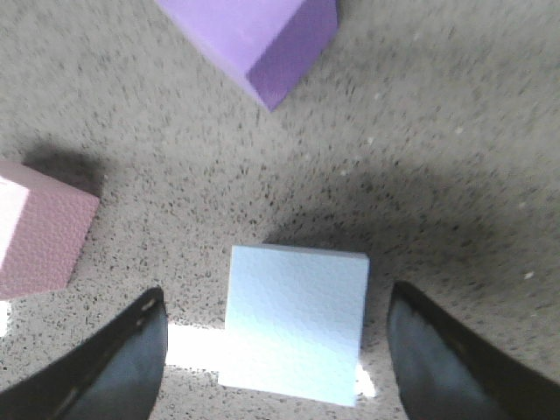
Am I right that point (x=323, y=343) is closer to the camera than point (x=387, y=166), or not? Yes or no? yes
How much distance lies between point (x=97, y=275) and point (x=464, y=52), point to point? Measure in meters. About 0.246 metres.
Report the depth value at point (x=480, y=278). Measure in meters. Point (x=480, y=278) sits about 0.226 metres away.
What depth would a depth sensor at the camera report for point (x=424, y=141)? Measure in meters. That's 0.236 metres.
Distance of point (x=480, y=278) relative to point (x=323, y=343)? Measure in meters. roughly 0.104 metres
